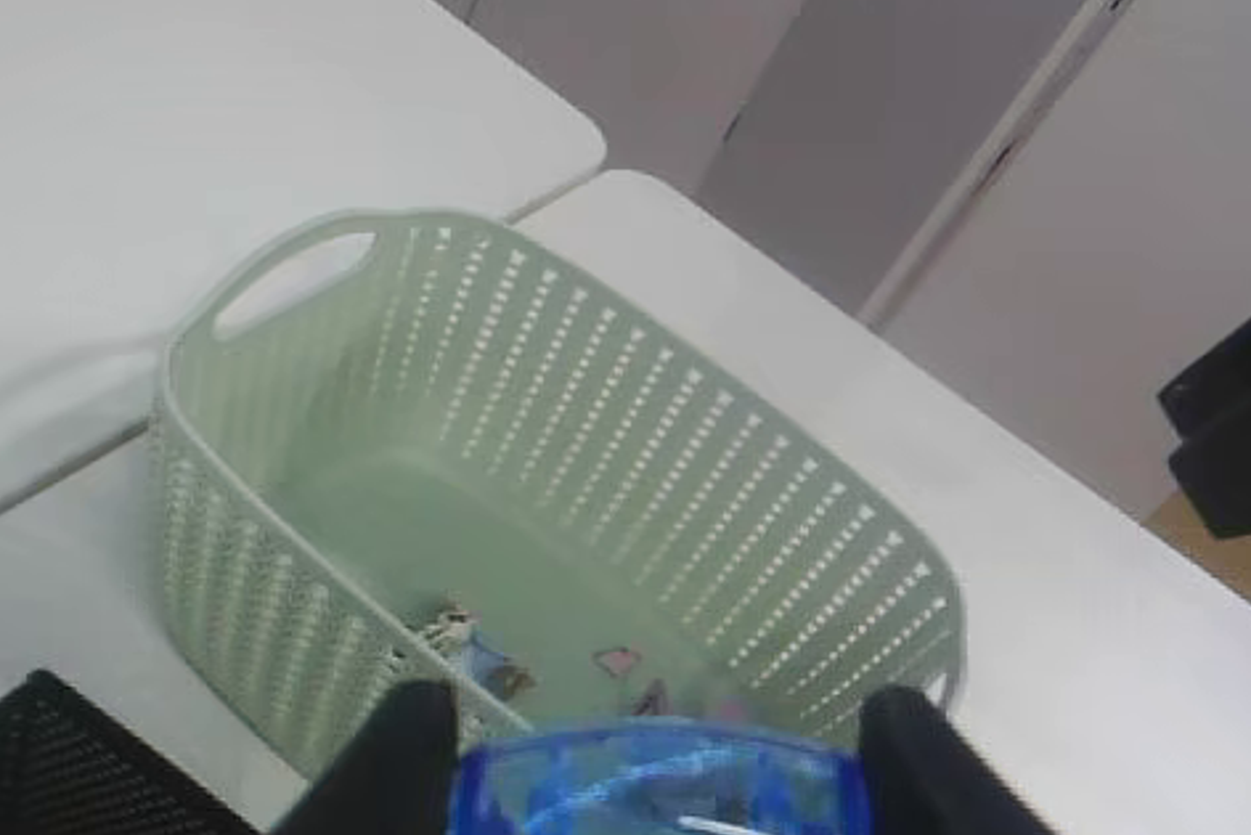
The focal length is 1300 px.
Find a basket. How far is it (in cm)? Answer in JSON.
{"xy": [457, 422], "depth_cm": 44.8}
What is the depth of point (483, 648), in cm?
39.8
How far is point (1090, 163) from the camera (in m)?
1.314
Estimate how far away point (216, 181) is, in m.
0.517
